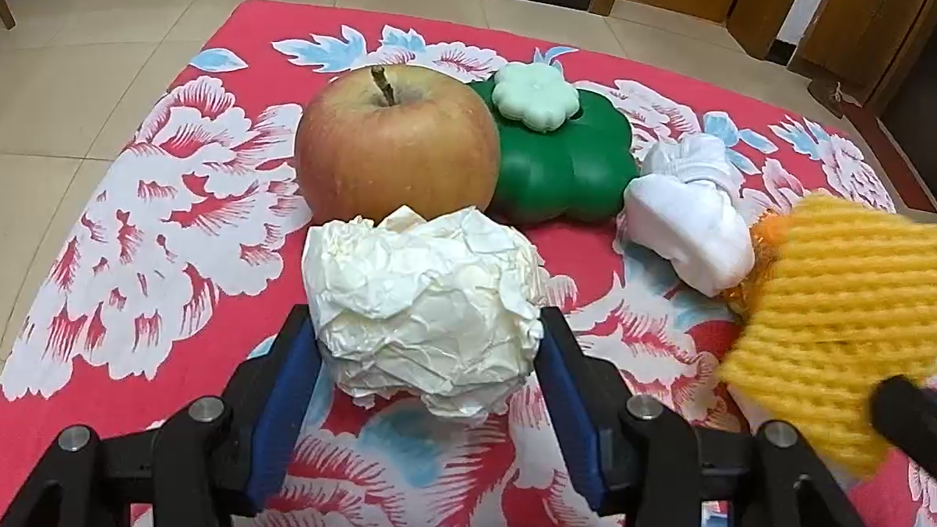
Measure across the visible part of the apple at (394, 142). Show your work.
Physical size ≈ 6.6 cm
Edges: (294, 148), (498, 136)
Apparent size = √((498 - 294)² + (148 - 136)²) = 204 px
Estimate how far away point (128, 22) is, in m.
1.270
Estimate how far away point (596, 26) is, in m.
1.638
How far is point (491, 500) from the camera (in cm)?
12.2
